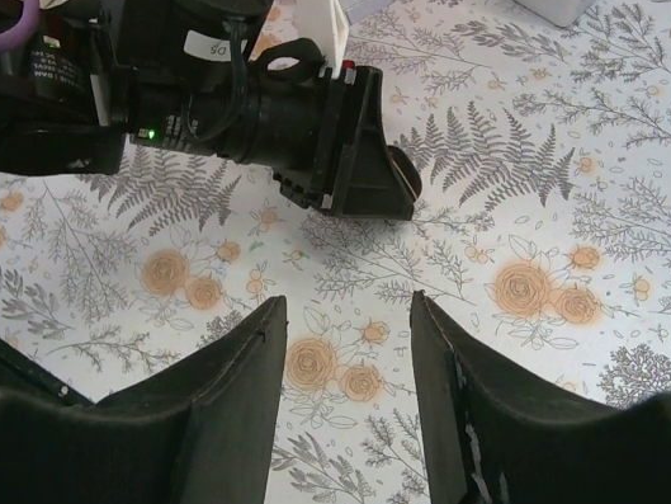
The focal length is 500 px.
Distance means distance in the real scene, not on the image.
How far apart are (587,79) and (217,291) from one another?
36.9 centimetres

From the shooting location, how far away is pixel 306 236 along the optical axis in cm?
41.6

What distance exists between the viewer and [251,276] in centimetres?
41.1

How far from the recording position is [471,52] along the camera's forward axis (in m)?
0.452

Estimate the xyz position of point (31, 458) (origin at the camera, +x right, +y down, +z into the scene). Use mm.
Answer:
(-24, 16, 39)

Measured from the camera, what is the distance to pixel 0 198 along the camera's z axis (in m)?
0.471

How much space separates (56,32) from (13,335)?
28.1 centimetres

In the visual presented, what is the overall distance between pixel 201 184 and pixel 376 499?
11.49 inches

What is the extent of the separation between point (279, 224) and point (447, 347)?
332 mm

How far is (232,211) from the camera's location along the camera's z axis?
1.420 feet

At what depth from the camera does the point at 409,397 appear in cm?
36.4

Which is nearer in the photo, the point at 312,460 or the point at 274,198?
the point at 312,460

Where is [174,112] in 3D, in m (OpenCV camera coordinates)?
(-0.089, -0.077, 0.276)

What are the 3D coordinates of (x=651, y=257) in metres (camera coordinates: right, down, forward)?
(0.242, 0.004, 0.371)

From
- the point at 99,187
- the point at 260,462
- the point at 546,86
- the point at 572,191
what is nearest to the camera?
the point at 260,462

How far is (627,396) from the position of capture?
343 millimetres

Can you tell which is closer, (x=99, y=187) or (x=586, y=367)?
(x=586, y=367)

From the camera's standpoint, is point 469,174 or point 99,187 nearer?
point 469,174

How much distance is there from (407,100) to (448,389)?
1.282 ft

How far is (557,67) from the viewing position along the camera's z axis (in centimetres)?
43.4

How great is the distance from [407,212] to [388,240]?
0.033 metres

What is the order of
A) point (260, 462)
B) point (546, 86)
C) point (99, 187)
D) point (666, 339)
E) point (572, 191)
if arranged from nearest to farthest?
point (260, 462) < point (666, 339) < point (572, 191) < point (546, 86) < point (99, 187)

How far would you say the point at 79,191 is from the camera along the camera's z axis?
46.1cm
